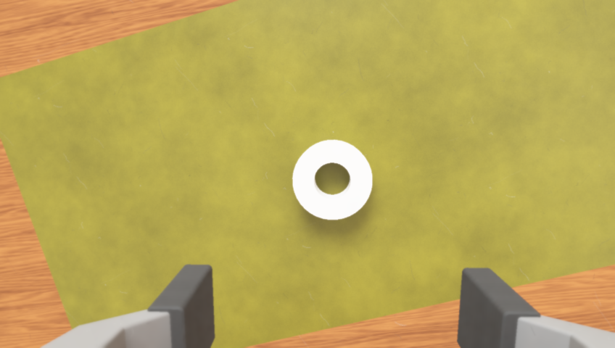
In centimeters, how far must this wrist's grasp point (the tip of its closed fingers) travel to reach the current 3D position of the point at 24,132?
37.6

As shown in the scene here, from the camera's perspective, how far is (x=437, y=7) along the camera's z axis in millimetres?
320

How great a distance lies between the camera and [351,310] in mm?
362

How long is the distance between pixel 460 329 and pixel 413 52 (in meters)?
0.263

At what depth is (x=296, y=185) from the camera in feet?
1.082

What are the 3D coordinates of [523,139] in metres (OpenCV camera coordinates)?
(0.187, -0.030, 0.330)

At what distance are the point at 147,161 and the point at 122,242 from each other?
85mm

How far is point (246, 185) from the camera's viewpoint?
0.352 m

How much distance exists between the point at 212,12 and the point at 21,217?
272mm

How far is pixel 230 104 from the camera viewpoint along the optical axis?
343 millimetres

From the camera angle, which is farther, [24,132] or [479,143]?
[24,132]

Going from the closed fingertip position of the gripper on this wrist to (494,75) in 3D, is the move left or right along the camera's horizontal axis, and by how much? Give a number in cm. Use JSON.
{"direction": "right", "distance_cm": 15.1}

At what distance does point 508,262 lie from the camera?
346 mm

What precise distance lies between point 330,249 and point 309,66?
16.8 cm

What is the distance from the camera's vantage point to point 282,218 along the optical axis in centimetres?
35.4

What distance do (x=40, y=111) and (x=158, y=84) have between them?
0.386ft

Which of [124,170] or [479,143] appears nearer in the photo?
[479,143]

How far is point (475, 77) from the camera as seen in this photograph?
0.325 meters

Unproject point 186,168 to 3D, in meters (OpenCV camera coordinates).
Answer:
(-0.112, -0.005, 0.354)

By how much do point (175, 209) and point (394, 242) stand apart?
207mm

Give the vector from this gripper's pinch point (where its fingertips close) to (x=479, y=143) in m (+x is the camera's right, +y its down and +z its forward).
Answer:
(0.141, -0.068, 0.214)

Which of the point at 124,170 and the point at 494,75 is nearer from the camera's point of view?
the point at 494,75

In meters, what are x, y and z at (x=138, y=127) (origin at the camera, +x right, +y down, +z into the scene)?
(-0.156, -0.043, 0.352)

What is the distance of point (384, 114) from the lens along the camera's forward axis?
1.099 feet
